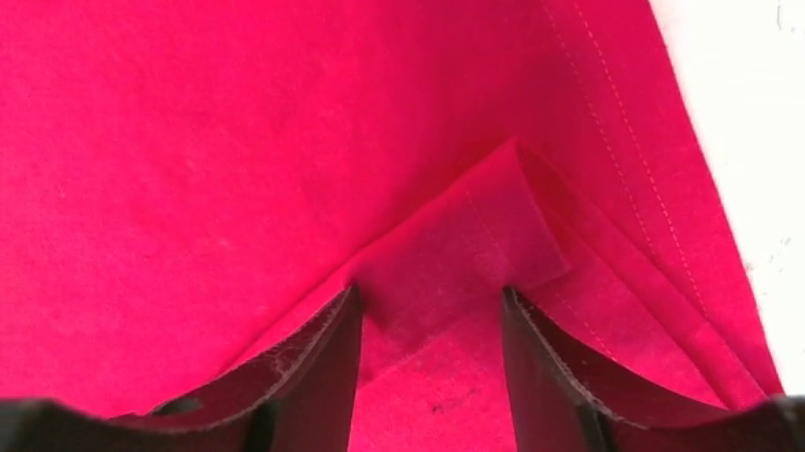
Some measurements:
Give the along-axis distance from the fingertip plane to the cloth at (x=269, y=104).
Depth-wise, along the approach, the cloth lies in front of the fingers by 3.6 centimeters.
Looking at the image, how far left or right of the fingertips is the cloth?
Measured left/right from the fingertips, the cloth sits 4.2 centimeters to the left.
